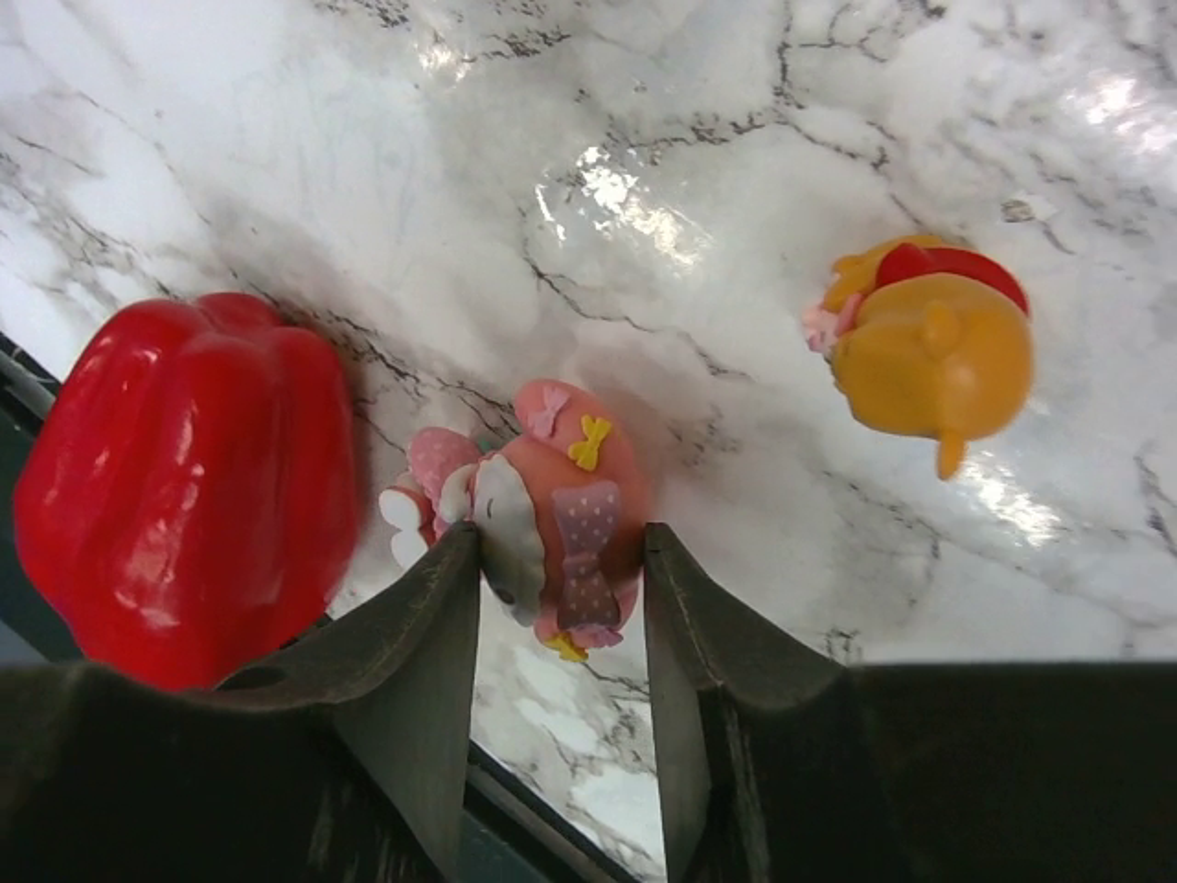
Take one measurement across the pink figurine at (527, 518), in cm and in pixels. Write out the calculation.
Real span ≈ 4.4 cm
Endpoints: (489, 586), (595, 400)
Span in the image = √((595 - 489)² + (586 - 400)²) = 214 px
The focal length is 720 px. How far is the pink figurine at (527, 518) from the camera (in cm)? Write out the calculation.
Depth = focal length · real span / span in the image = 720 · 4.4 / 214 = 14.8 cm
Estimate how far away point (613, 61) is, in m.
0.135
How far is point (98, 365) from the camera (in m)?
0.155
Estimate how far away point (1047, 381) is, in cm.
13.1
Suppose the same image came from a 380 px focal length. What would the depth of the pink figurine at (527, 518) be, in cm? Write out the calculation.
Depth = focal length · real span / span in the image = 380 · 4.4 / 214 = 7.8 cm
